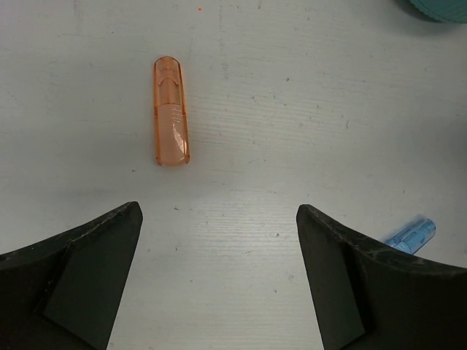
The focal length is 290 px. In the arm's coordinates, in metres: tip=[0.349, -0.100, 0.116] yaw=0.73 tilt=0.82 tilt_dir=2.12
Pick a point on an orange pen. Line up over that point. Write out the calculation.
Orange pen: pixel (171, 127)
Where the gripper would land: (200, 188)
Offset right in the picture ≈ -0.025 m
Offset up in the picture ≈ 0.050 m
Picture right, in the arm's axes = (cos(yaw), sin(yaw)) = (cos(0.73), sin(0.73)) = (0.745, 0.667)
Picture up, in the arm's axes = (-sin(yaw), cos(yaw)) = (-0.667, 0.745)
Move = offset right * picture right + offset up * picture up = -0.025 * (0.745, 0.667) + 0.050 * (-0.667, 0.745) = (-0.052, 0.021) m
New position = tip + move = (0.349, -0.100) + (-0.052, 0.021) = (0.297, -0.079) m
Distance to move = sqrt((-0.052)^2 + 0.021^2) = 0.056 m
Lined up before moving (within 0.02 m)? 0.056 >= 0.02, so no
